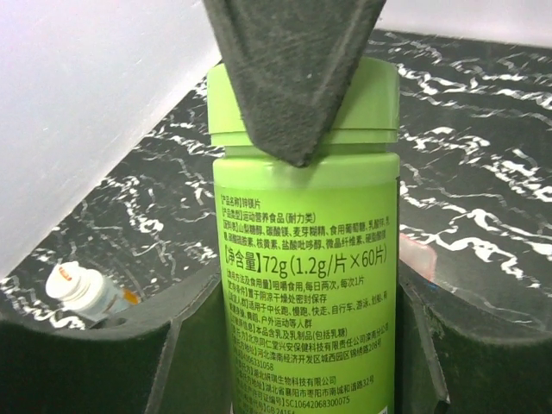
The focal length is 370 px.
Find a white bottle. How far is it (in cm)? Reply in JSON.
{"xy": [89, 295], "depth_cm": 42.3}
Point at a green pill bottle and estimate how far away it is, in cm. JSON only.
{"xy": [307, 219], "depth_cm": 8.3}
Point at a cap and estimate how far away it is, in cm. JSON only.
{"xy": [368, 109], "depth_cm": 8.3}
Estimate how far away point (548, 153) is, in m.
0.470
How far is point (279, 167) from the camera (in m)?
0.081
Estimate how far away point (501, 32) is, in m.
0.613
